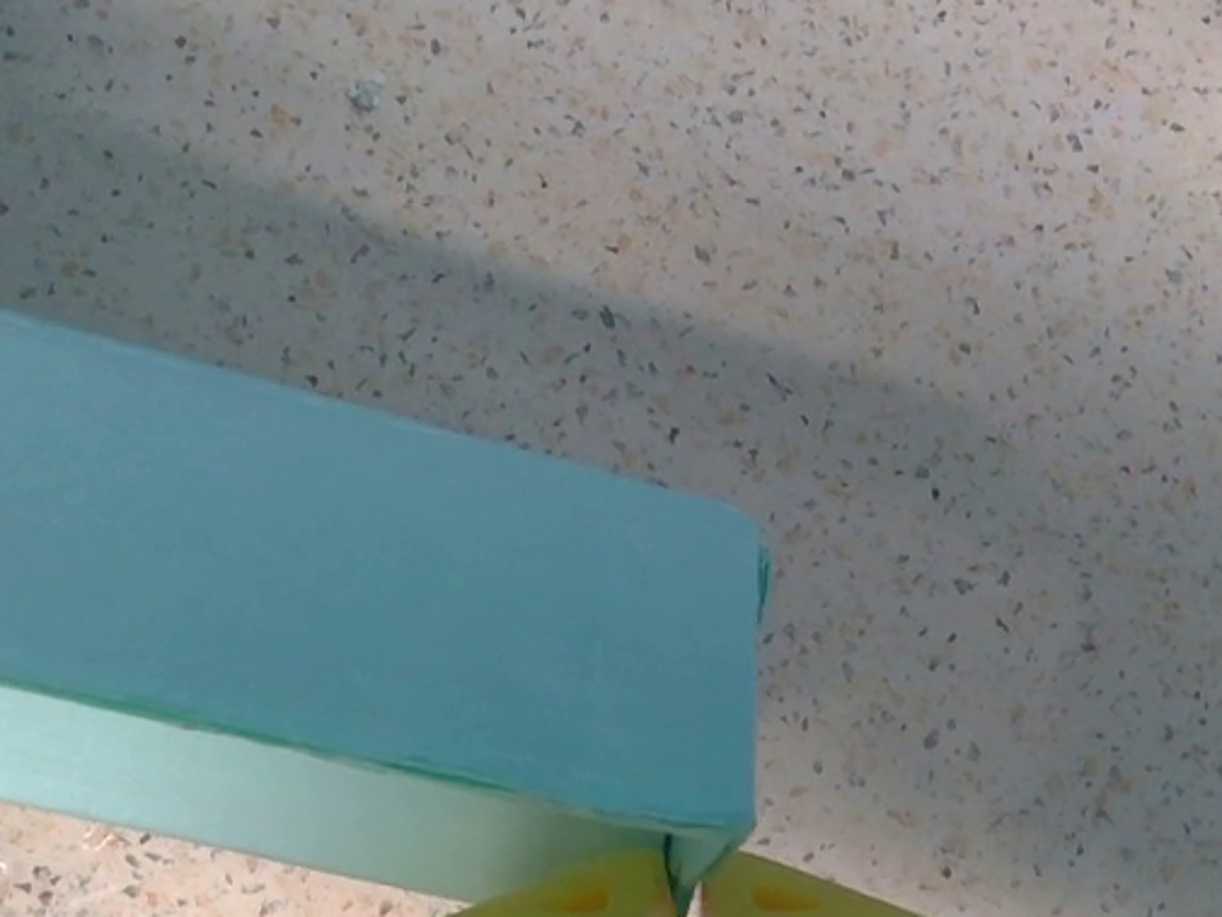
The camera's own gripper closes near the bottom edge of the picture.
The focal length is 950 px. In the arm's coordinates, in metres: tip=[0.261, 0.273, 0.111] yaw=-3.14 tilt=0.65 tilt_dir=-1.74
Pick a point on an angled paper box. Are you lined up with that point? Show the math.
Angled paper box: at (204, 603)
Where the gripper would land if lowered straight down: (609, 805)
Gap right in the picture ≈ -0.041 m
Gap up in the picture ≈ 0.027 m
Picture right, in the arm's axes = (cos(yaw), sin(yaw)) = (cos(-3.14), sin(-3.14)) = (-1.000, -0.002)
Picture up, in the arm's axes = (-sin(yaw), cos(yaw)) = (0.002, -1.000)
Move = gap right × picture right + gap up × picture up = -0.041 × (-1.000, -0.002) + 0.027 × (0.002, -1.000) = (0.041, -0.027) m
Goal = tip + move = (0.261, 0.273) + (0.041, -0.027) = (0.302, 0.246) m
Length of the move = √(0.041² + (-0.027)²) = 0.049 m
Lined up (within 0.02 m)? 0.049 ≥ 0.02, so no
